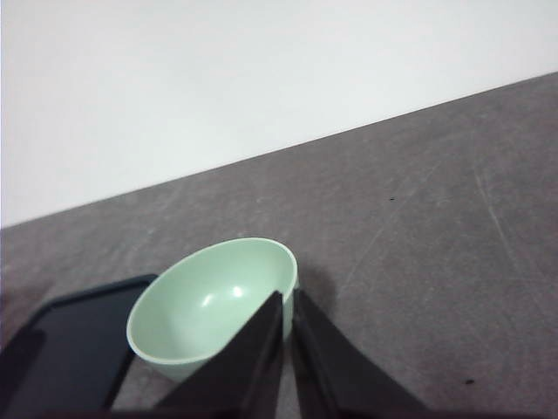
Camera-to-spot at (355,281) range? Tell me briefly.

Somewhere near 35.2 cm.

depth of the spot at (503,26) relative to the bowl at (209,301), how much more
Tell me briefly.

By about 29.1 cm.

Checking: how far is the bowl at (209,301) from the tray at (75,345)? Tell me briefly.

They're about 14.8 cm apart.

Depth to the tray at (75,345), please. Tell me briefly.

Depth: 38.5 cm.

